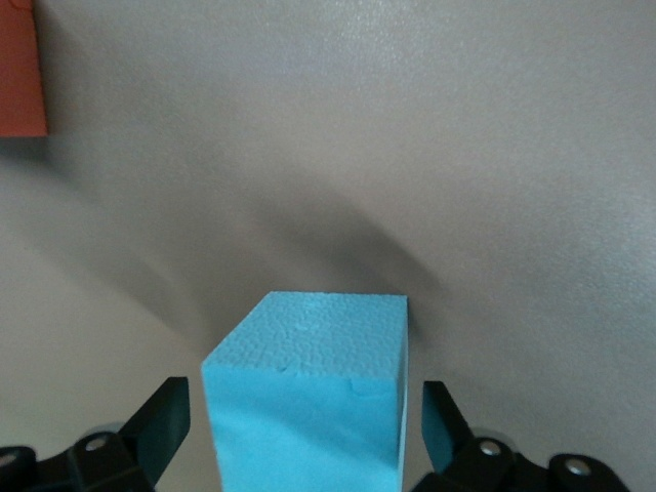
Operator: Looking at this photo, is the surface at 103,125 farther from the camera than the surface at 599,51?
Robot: yes
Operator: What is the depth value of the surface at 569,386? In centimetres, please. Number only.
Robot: 15.9
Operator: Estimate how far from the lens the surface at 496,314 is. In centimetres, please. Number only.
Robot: 15.5
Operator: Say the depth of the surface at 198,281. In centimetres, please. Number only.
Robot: 17.8
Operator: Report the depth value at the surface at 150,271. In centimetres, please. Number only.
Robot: 18.2
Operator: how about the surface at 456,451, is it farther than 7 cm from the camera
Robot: yes
